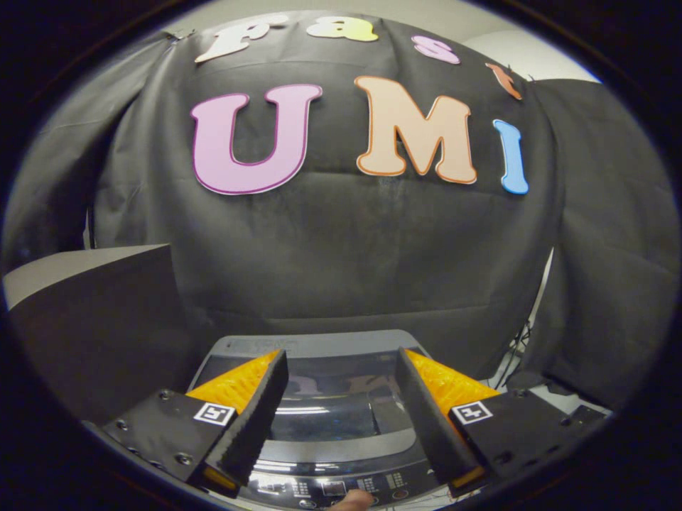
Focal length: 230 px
<question>What's the distance from my viewpoint to the point at (x=440, y=165)?</question>
<answer>460 mm.</answer>
<question>What's the distance from my viewpoint to the washer at pixel (x=335, y=348)?</question>
<answer>352 mm.</answer>
<question>What's the distance from my viewpoint to the point at (x=374, y=363)?</question>
<answer>325 mm.</answer>
<question>What's the distance from my viewpoint to the point at (x=315, y=181)?</question>
<answer>445 mm.</answer>
<question>What's the distance from my viewpoint to the point at (x=247, y=160)?</question>
<answer>419 mm.</answer>
<question>What's the distance from my viewpoint to the point at (x=415, y=167)?</question>
<answer>452 mm.</answer>
